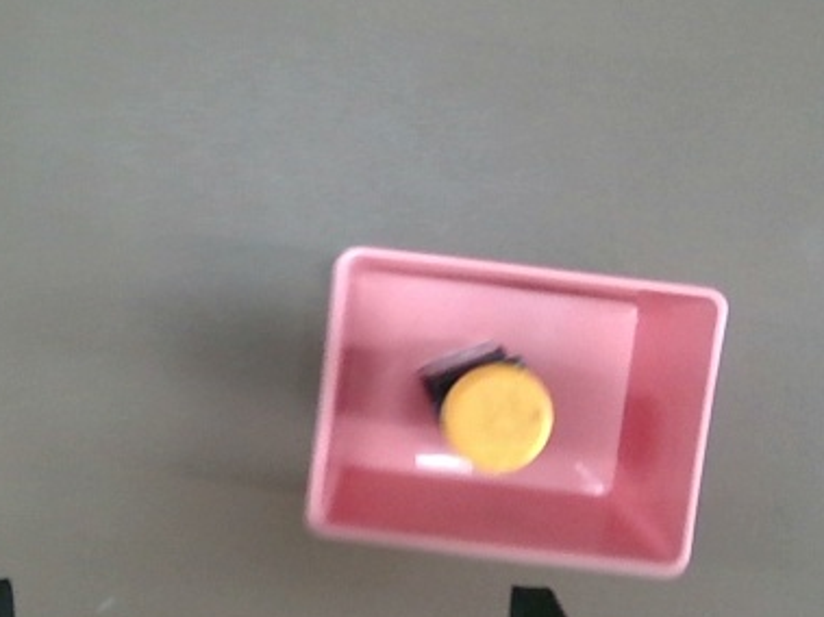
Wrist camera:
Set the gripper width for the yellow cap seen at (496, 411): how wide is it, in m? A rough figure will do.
0.04 metres.
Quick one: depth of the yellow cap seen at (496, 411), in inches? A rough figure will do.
12 inches.
